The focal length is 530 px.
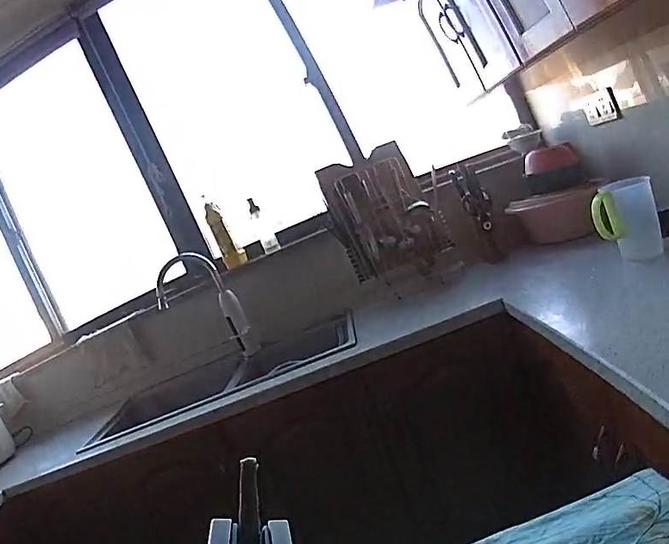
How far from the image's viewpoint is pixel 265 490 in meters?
1.18

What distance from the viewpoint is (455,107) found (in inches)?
70.29

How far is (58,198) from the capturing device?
1847 millimetres

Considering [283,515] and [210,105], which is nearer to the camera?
[283,515]

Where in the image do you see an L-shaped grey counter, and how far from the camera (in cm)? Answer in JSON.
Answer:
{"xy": [663, 340], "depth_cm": 63.4}

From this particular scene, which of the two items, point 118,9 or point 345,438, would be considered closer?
point 345,438

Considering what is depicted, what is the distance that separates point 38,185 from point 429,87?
1499 mm

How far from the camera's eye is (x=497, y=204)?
1.52 m

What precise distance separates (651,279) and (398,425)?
25.24 inches

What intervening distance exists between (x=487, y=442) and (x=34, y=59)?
2.05m

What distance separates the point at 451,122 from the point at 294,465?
126.7 cm

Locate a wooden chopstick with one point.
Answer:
(250, 495)

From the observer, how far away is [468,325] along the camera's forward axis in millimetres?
1136

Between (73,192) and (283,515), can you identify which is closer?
(283,515)

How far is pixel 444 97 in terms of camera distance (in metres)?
1.79

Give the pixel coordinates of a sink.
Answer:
(232, 373)

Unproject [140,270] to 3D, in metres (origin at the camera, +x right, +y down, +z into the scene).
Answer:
(-0.708, -0.022, 1.874)

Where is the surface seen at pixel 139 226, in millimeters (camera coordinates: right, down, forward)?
(-701, -187, 1858)

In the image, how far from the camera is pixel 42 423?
5.593 ft

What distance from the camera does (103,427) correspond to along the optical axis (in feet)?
4.67
